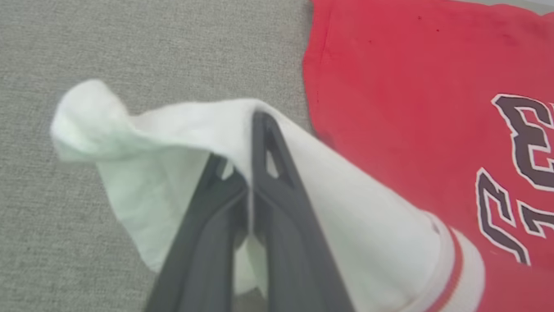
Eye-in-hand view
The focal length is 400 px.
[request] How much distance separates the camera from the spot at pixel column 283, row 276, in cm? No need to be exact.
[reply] 7
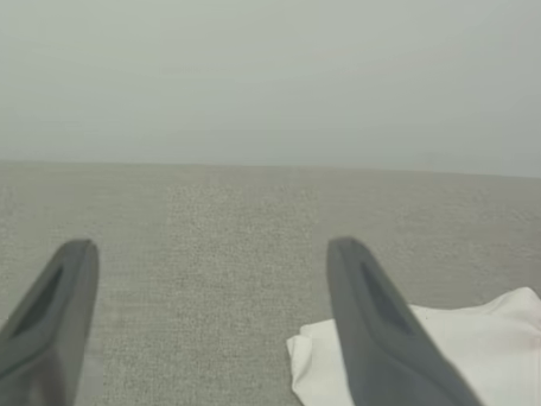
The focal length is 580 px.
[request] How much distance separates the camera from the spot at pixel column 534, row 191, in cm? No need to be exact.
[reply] 47
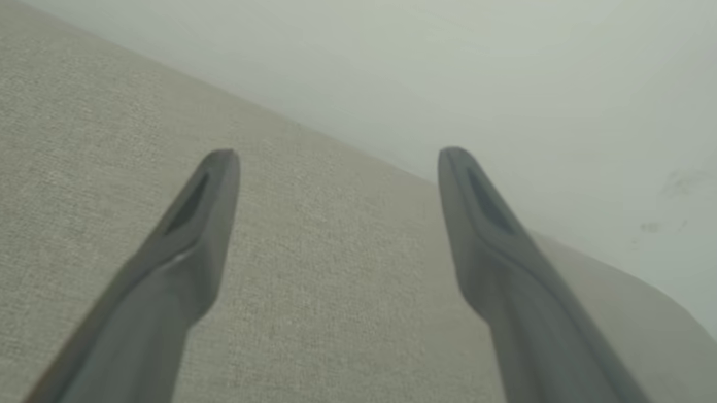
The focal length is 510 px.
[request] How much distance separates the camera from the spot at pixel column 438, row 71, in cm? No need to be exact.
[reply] 64
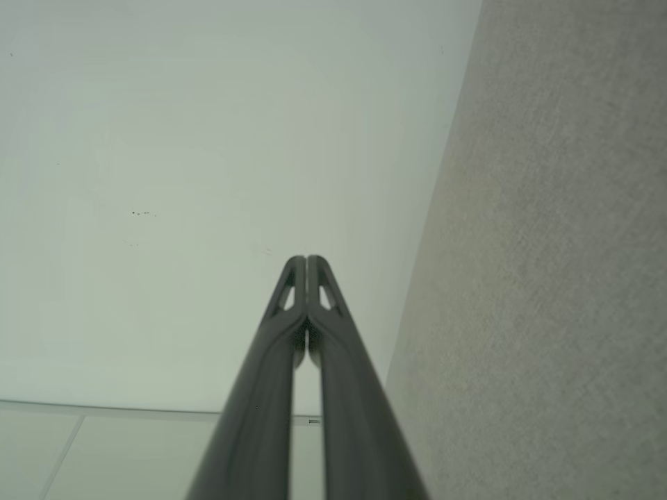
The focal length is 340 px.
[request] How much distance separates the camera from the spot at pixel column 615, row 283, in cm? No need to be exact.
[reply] 16
